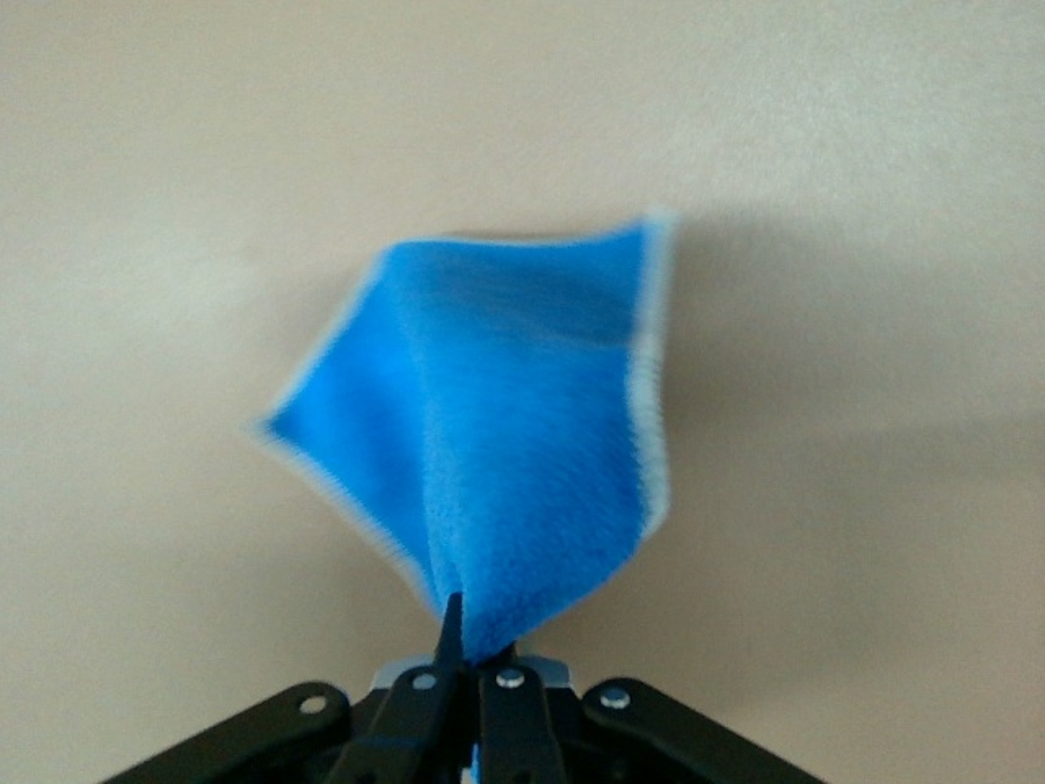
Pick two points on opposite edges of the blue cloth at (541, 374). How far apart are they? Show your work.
Physical size ~ 16.7 cm
Opposite edges: (366, 530), (668, 262)
Size in the image = sqrt((668 - 366)**2 + (530 - 262)**2) = 404 px
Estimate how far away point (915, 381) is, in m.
0.241
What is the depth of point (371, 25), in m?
0.255
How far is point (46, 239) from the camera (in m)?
0.322
